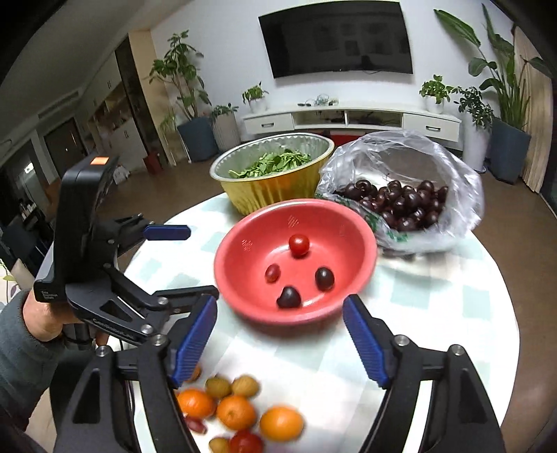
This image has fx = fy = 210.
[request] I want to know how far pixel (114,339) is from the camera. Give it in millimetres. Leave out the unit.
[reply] 245
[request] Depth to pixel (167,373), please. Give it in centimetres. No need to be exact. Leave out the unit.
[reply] 6
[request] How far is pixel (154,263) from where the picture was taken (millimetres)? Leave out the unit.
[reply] 366
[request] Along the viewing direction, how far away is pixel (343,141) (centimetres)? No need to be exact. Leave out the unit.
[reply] 167
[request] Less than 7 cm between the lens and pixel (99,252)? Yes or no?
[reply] no
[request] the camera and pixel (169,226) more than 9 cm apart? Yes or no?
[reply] yes
